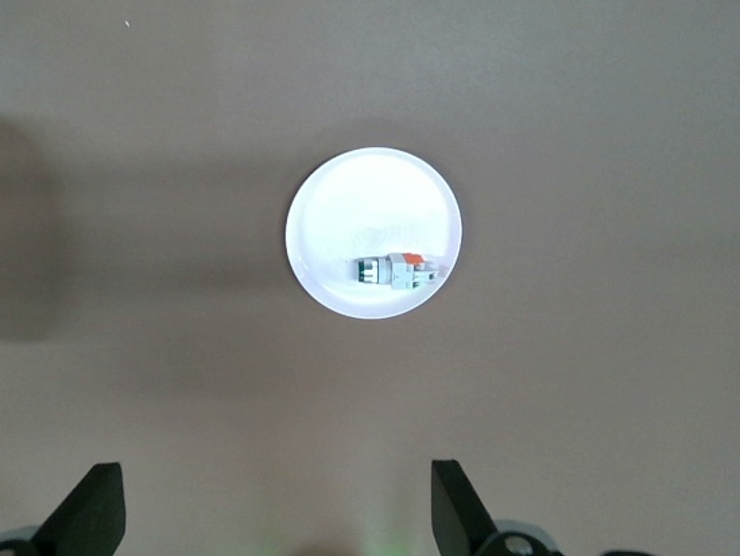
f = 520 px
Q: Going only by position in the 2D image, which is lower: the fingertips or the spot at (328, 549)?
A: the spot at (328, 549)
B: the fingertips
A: A
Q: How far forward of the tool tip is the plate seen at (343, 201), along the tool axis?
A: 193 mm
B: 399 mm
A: B
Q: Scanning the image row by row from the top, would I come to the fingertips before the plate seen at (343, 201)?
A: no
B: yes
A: A
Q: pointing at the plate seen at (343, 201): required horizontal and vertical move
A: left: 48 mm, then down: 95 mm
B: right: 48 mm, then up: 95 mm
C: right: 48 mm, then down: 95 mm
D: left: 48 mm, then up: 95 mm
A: B
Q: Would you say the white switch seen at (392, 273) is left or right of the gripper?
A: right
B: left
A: A
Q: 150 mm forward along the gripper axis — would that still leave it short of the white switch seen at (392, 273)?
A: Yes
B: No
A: A
